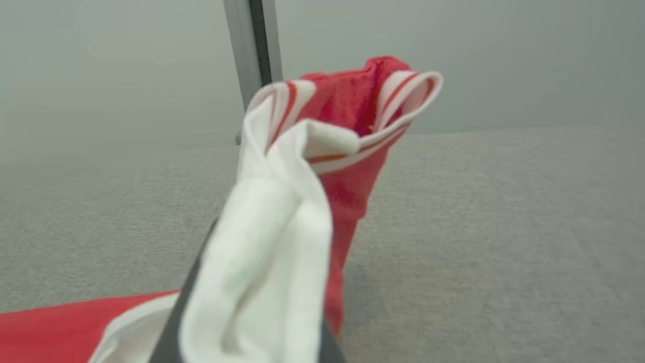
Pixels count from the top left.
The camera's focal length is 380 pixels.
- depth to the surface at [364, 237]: 0.232 metres
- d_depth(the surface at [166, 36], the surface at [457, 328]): 0.388 metres
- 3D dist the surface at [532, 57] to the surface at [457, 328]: 0.539 metres
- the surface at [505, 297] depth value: 0.195 metres
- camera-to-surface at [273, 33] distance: 0.583 metres
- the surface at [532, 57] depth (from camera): 0.602 metres
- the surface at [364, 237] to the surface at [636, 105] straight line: 0.606 metres
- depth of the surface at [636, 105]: 0.634 metres
